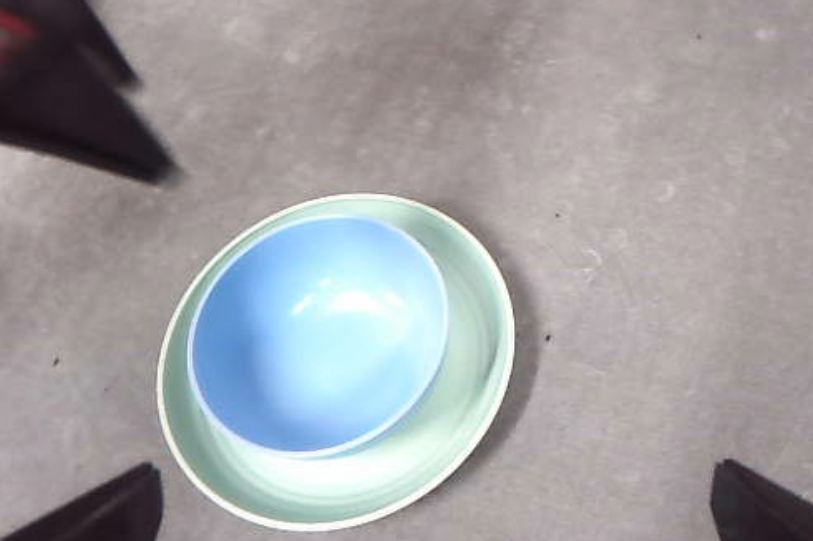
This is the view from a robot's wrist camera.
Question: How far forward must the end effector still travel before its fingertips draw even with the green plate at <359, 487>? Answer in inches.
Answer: roughly 9.1 inches

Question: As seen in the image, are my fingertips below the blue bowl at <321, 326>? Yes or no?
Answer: yes

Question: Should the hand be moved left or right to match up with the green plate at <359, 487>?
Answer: left

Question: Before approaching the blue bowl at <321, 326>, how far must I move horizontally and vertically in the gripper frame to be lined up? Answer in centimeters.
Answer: left by 6.8 centimeters, then down by 9.8 centimeters

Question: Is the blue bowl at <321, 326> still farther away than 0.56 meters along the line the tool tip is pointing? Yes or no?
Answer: no

